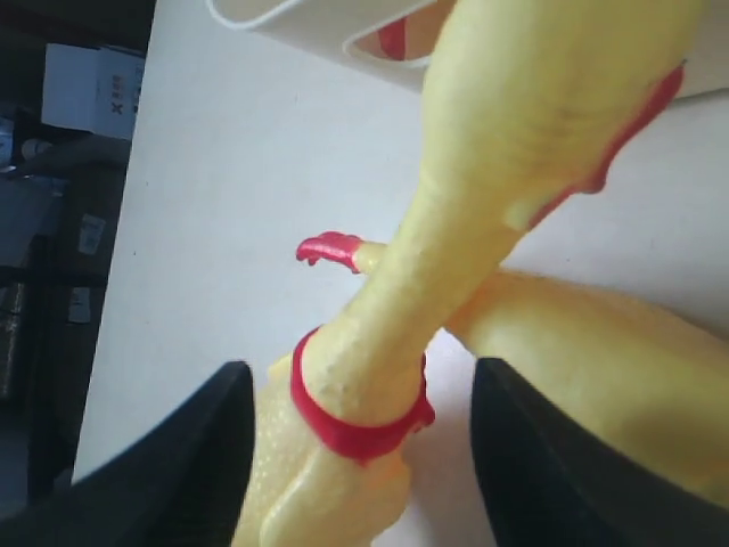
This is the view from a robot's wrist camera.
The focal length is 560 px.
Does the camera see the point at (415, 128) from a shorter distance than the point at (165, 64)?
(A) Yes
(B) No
A
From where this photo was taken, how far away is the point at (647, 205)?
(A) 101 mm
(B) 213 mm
B
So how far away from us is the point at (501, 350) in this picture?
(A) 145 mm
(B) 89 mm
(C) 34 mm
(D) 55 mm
A
